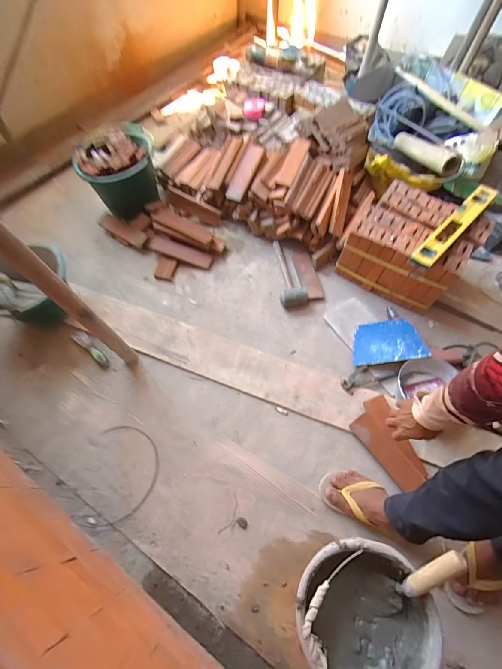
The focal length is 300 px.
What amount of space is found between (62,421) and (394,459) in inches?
37.40

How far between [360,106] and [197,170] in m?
0.701

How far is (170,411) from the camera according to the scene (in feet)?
3.039

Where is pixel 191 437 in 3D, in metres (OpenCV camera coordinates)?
(-0.175, 0.300, 0.889)

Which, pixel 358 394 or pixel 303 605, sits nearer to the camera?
pixel 303 605

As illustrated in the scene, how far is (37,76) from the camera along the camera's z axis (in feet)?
4.202

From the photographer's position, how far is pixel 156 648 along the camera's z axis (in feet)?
1.876

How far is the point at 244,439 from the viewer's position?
0.868 metres

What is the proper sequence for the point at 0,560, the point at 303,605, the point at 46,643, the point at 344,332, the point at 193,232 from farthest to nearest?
the point at 193,232, the point at 344,332, the point at 303,605, the point at 0,560, the point at 46,643

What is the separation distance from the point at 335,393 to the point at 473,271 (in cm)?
75.9

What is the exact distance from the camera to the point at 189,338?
3.346ft

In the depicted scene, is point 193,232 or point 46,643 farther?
point 193,232

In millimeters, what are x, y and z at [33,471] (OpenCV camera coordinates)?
(-592, 372, 829)

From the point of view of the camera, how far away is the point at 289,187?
1.090m

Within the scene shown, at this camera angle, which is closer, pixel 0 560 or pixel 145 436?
pixel 0 560

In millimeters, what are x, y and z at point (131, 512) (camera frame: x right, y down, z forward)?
(-310, 464, 791)

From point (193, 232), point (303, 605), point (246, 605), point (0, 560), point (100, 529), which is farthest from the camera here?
point (193, 232)

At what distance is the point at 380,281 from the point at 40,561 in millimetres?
1133

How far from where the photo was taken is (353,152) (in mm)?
1095

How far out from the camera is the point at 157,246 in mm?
1170

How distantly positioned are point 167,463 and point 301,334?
57.3cm

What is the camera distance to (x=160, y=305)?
108.8 centimetres

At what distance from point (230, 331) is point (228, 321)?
46 millimetres
